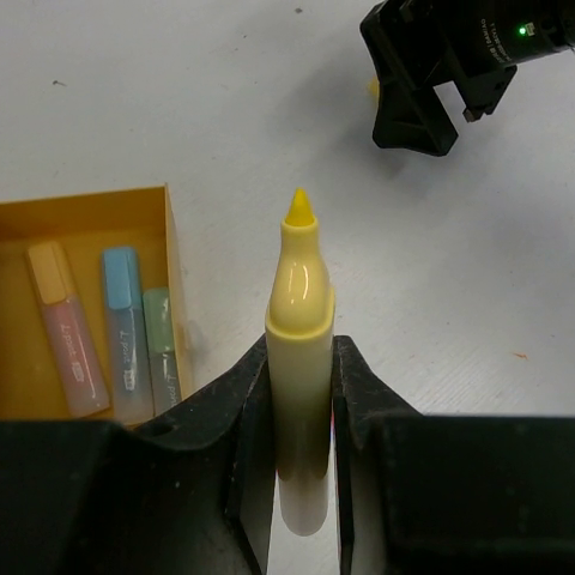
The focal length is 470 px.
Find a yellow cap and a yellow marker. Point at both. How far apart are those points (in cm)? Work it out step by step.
Yellow cap: pixel (50, 270), depth ≈ 29.7 cm
Yellow marker: pixel (301, 308), depth ≈ 9.5 cm
Difference in the image plane ≈ 17.0 cm
Depth difference = 29.7 − 9.5 = 20.2 cm
Total distance = √(difference in the image plane² + depth difference²) = √(17.0² + 20.2²) = 26.4 cm
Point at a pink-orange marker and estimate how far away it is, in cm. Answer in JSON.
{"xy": [74, 353], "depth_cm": 28.9}
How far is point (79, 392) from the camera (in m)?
0.284
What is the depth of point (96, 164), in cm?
34.3
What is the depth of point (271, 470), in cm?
10.7
